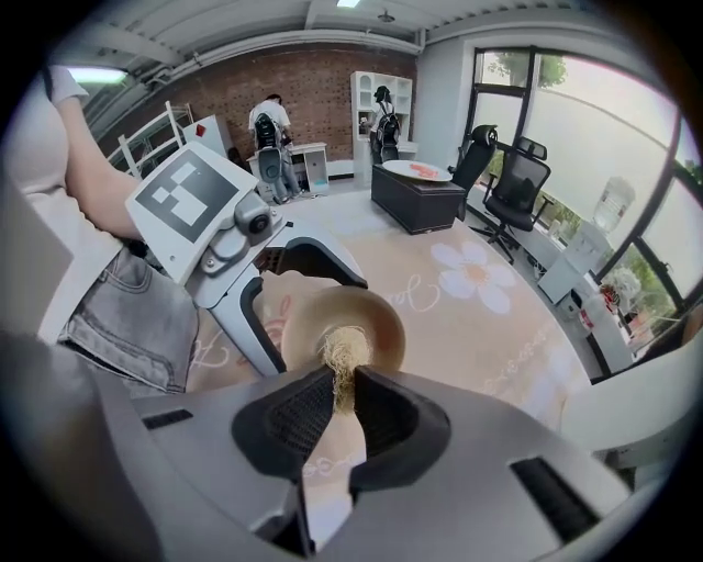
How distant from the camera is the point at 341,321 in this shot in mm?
178

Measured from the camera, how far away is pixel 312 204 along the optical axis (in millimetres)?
439

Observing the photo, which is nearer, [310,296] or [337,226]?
[310,296]

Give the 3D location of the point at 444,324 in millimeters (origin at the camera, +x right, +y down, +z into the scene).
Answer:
(128, 54, 200)

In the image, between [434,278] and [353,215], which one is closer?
[434,278]

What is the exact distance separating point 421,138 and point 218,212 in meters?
3.742

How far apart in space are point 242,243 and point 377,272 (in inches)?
7.75

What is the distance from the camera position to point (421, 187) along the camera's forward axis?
252 millimetres

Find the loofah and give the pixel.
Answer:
(344, 356)

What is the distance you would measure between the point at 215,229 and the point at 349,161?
3.505 meters

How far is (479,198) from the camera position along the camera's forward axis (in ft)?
5.702

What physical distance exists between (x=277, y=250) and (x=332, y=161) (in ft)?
11.081

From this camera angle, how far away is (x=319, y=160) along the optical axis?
228.6 centimetres

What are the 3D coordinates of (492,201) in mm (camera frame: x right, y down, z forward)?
(1448, -834, 1251)

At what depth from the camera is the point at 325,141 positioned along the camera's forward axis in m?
2.356

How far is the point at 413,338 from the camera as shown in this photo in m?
0.192

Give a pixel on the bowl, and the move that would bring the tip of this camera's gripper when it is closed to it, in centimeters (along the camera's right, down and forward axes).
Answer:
(368, 318), offset (2.8, -1.5, 6.8)

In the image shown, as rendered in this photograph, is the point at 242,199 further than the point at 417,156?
No

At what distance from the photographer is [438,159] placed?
225.2cm
